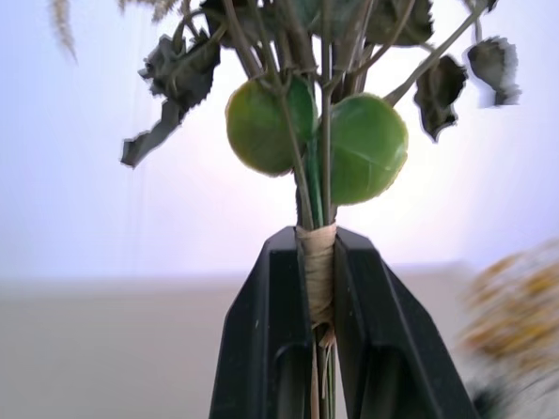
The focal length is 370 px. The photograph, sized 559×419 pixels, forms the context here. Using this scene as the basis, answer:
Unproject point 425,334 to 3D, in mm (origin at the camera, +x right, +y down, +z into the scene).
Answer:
(26, 22, 65)

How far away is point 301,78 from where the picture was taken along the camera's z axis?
8.7 centimetres

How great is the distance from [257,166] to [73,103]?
0.499m

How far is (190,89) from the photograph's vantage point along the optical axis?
105 mm

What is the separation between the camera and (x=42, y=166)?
508mm

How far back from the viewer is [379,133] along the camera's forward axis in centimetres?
8.7

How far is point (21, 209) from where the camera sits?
52.0 cm

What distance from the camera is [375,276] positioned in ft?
0.246

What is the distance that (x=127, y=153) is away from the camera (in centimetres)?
12.6

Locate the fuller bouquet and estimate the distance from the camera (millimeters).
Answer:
[318, 145], 88 millimeters

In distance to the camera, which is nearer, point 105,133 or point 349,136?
point 349,136

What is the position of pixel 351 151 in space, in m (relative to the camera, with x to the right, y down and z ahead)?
(0.017, -0.013, 0.087)

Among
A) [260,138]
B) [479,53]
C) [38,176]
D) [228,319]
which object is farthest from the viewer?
[38,176]

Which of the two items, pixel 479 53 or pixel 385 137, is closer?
pixel 385 137

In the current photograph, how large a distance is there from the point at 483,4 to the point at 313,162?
82mm

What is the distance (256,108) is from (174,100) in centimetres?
3.0

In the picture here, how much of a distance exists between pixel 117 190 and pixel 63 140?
0.331ft

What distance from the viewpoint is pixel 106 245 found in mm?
585
